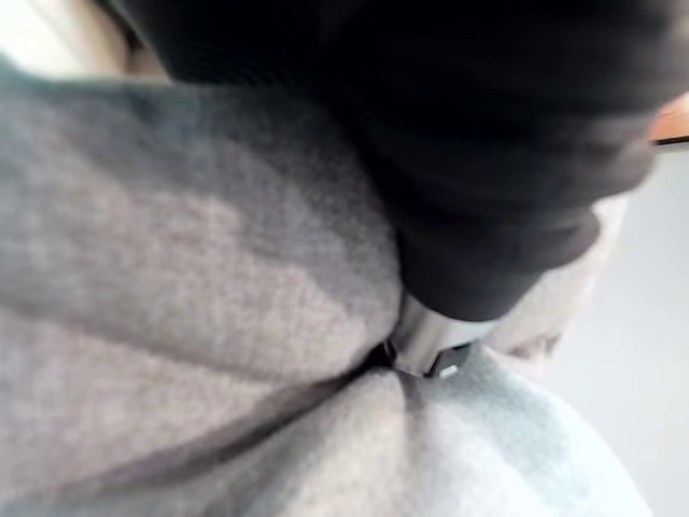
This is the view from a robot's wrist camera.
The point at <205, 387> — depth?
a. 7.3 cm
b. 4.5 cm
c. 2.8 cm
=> a.
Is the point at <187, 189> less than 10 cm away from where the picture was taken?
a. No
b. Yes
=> b.
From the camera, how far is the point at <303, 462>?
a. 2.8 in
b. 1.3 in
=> a.
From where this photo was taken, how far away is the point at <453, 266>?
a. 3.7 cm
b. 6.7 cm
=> b.
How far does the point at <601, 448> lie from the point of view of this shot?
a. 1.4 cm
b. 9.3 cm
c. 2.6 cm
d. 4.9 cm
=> b.
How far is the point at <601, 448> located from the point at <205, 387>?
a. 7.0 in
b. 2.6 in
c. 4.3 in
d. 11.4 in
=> c.
